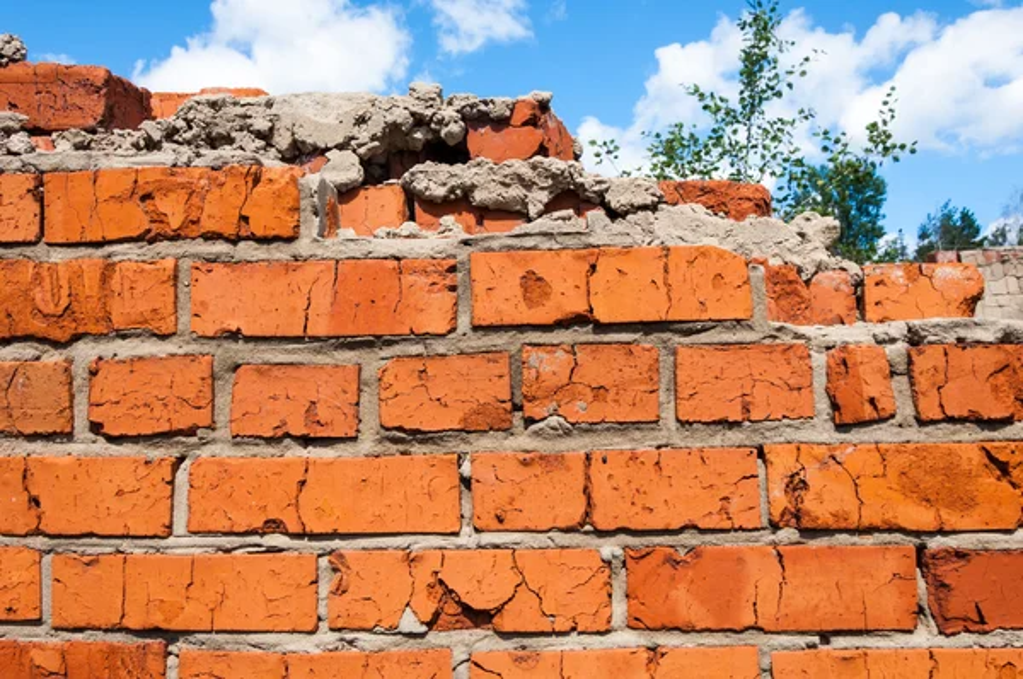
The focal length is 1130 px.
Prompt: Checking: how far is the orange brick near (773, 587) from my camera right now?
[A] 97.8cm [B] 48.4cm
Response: A

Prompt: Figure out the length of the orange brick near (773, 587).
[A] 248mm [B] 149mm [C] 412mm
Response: A

